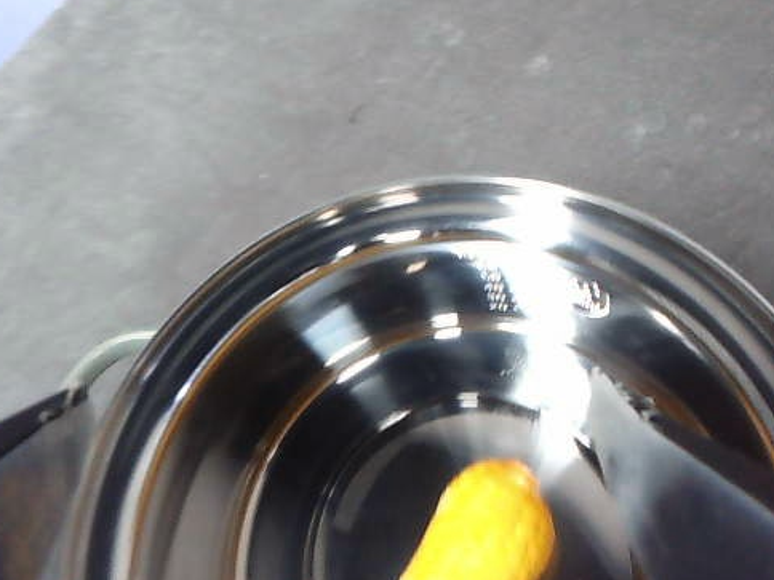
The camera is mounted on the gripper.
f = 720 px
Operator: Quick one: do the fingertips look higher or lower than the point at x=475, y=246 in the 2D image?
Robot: lower
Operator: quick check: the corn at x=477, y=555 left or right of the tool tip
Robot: right
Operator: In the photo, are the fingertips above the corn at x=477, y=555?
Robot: yes
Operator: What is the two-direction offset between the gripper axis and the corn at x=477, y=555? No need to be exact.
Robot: right 0.04 m, down 0.11 m
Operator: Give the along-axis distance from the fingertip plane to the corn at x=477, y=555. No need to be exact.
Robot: roughly 0.08 m
